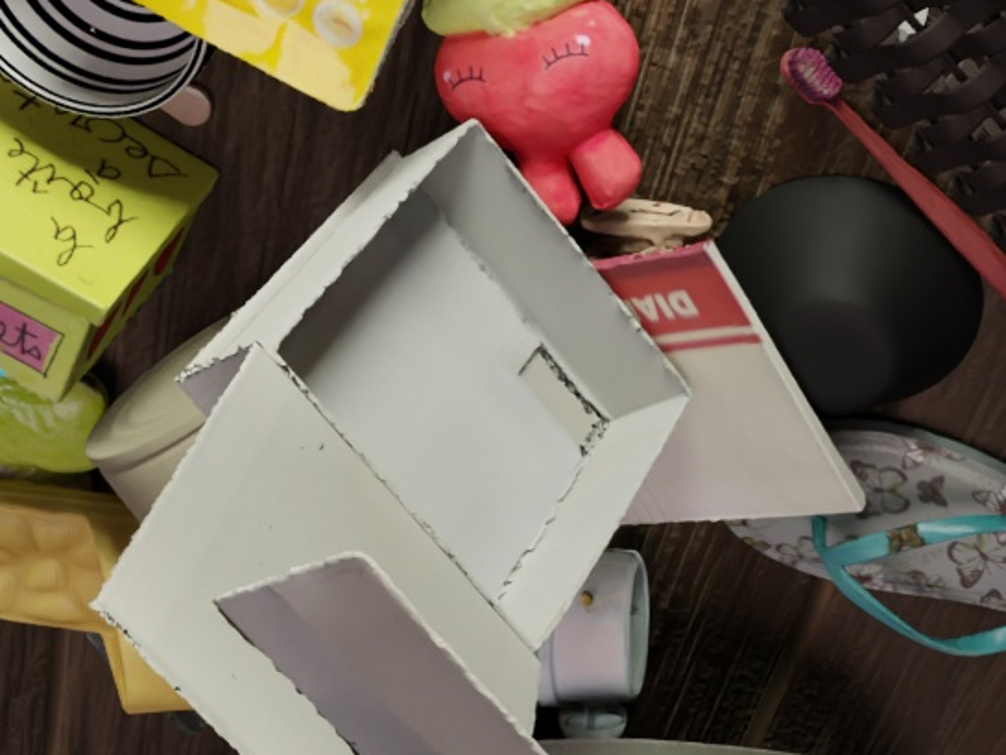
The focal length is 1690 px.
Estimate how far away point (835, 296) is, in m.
0.72
